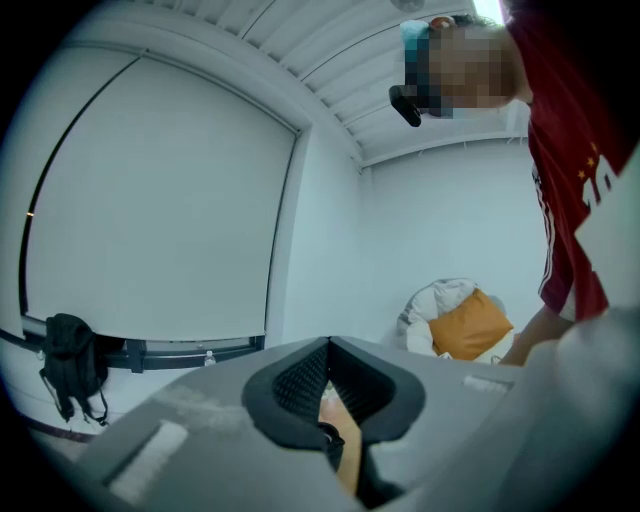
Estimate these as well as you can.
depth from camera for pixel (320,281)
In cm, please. Depth: 122.9cm.
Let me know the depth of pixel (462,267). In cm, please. Close to 110.7cm.
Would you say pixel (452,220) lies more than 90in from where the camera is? no
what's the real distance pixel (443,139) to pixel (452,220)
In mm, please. Approximately 951mm.
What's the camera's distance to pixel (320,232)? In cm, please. Somewhere near 125.6cm.
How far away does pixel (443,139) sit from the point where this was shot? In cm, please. Roughly 114.5cm.
